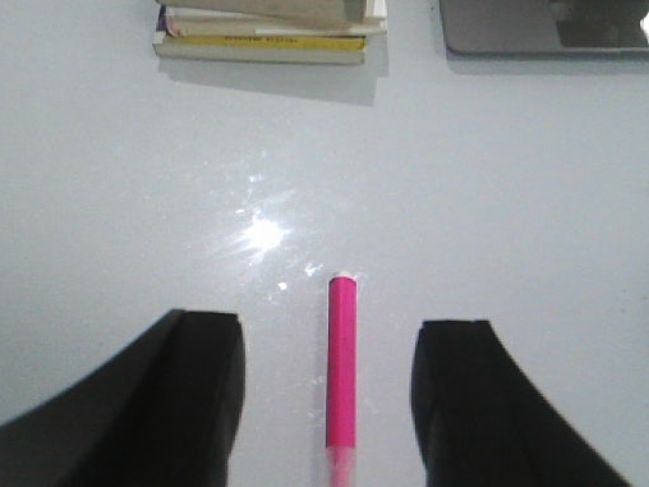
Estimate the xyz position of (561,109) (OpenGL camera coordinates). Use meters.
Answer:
(0.169, 0.095, -0.441)

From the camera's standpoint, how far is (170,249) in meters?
0.386

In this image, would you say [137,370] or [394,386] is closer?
[137,370]

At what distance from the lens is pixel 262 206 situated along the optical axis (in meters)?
0.401

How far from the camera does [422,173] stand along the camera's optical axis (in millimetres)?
414

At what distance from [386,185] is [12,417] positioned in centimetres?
25.1

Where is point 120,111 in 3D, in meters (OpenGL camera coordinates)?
(-0.141, 0.091, -0.436)

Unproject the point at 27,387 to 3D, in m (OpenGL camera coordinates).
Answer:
(-0.159, -0.077, -0.346)

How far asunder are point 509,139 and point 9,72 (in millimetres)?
357

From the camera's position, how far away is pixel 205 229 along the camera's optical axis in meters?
0.393

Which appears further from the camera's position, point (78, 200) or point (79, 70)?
point (79, 70)

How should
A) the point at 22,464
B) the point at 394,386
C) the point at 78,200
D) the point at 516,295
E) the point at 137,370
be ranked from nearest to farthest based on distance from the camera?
the point at 22,464 → the point at 137,370 → the point at 394,386 → the point at 516,295 → the point at 78,200

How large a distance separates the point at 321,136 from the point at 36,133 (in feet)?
0.629

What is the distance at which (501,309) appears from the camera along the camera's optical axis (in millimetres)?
370

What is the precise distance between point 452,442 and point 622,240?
1.159 ft

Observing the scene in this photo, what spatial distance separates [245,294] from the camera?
1.223ft

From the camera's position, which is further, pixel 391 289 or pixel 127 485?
pixel 391 289

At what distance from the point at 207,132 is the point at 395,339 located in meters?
0.190

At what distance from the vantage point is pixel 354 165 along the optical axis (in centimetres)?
41.7

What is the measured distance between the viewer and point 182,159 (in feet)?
1.370

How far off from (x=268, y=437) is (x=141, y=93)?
25.4 cm

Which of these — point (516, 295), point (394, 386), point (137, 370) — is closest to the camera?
point (137, 370)

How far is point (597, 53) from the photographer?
457 millimetres
